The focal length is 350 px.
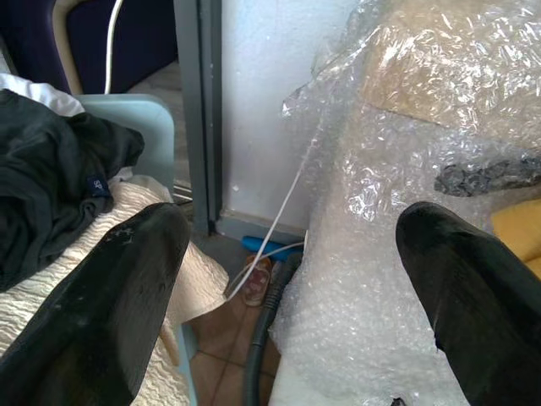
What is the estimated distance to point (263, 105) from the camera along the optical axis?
843 mm

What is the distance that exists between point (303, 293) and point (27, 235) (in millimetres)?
234

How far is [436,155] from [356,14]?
0.096 metres

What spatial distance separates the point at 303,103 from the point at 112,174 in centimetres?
22.9

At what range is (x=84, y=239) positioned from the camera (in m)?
0.305

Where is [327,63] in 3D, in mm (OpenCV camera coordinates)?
(32, -84, 208)

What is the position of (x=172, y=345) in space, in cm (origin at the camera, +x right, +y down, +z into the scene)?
(-9.7, 13.5, 32.7)

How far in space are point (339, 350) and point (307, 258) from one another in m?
0.085

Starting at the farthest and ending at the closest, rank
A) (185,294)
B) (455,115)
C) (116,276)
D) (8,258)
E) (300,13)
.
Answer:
(300,13)
(185,294)
(8,258)
(455,115)
(116,276)

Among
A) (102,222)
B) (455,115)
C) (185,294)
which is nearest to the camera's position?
(455,115)

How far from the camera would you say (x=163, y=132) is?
467mm

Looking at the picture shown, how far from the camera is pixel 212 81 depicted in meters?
0.797

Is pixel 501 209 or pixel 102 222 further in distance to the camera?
pixel 102 222

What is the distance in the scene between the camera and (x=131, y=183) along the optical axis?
0.372 m

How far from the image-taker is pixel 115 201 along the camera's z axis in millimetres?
336

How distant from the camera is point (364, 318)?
268 millimetres

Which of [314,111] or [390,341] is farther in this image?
[390,341]

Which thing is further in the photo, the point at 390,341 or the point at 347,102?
the point at 390,341

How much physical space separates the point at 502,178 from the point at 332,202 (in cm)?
10.1

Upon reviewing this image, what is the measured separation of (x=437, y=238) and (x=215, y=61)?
31.11 inches

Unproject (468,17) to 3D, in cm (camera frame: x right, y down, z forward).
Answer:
(9.0, -8.6, 15.9)

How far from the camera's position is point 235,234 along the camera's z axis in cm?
107.9

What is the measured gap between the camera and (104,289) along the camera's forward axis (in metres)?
0.060
